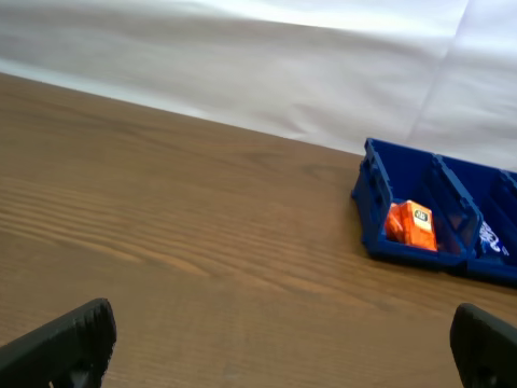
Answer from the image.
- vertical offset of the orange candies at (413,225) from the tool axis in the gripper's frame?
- Down: 12.7 cm
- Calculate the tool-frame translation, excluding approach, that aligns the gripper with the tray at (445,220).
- Right: 17.7 cm; down: 13.2 cm
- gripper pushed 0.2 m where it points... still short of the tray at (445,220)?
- Yes
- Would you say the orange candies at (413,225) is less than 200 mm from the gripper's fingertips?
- No
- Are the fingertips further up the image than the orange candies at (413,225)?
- No
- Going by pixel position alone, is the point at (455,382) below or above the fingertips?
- Below
